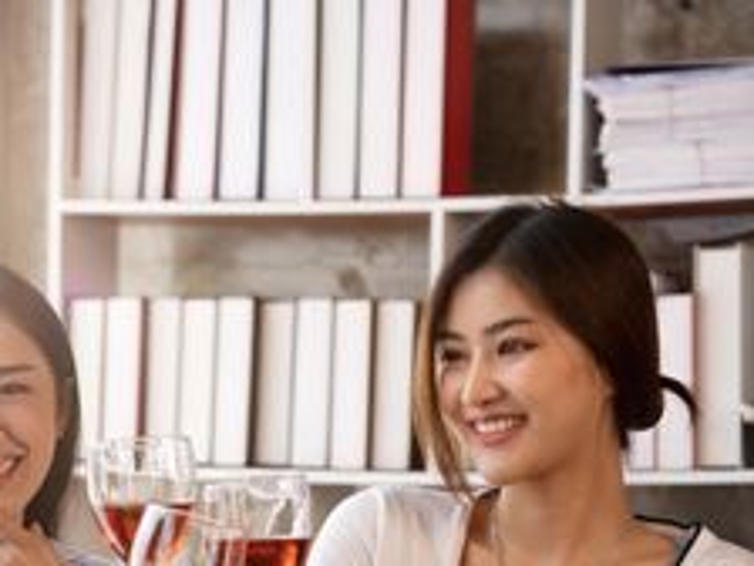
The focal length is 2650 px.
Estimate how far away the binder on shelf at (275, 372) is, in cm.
421.5
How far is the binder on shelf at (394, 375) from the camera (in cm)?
414.1
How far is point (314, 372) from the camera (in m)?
4.180
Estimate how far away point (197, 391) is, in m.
4.230
